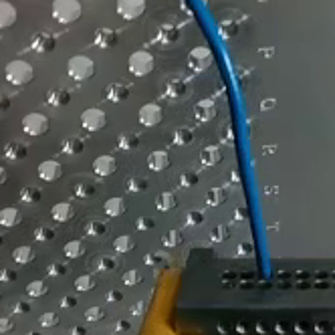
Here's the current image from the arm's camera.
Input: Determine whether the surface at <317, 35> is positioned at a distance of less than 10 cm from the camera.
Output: Nope.
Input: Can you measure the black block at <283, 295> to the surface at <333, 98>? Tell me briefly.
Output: Roughly 12.7 cm.
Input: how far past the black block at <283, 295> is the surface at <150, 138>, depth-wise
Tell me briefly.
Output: 12.0 cm, approximately.
